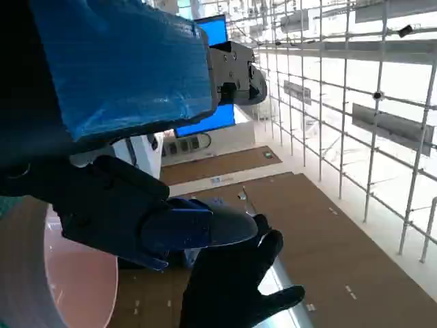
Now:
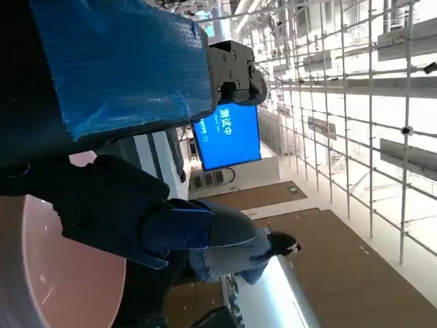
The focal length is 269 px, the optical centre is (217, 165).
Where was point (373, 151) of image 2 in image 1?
[346, 116]
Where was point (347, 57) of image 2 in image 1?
[324, 18]
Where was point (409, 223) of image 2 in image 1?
[374, 184]
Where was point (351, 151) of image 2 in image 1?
[325, 116]
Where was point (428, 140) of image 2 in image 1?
[397, 105]
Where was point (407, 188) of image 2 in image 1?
[375, 152]
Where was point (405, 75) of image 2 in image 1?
[380, 38]
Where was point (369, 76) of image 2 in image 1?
[345, 39]
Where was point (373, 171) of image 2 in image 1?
[345, 136]
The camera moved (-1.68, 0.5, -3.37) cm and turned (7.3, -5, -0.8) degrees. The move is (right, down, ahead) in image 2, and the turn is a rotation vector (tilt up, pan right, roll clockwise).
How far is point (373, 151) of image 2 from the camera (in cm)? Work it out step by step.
Match in image 1: (346, 116)
Lens distortion: small
Without the rotation = (346, 116) rotated by (-7.3, 5, 0.8) degrees = (374, 151)
Parallax in x = 374 - 373 = 1 px, too small to triangulate
Depth by eye: about 359.4 cm
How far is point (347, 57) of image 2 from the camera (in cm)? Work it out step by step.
Match in image 1: (324, 18)
Lens distortion: small
Without the rotation = (324, 18) rotated by (-7.3, 5, 0.8) degrees = (347, 57)
Parallax in x = 347 - 347 = 0 px, too small to triangulate
Depth by eye: about 362.0 cm
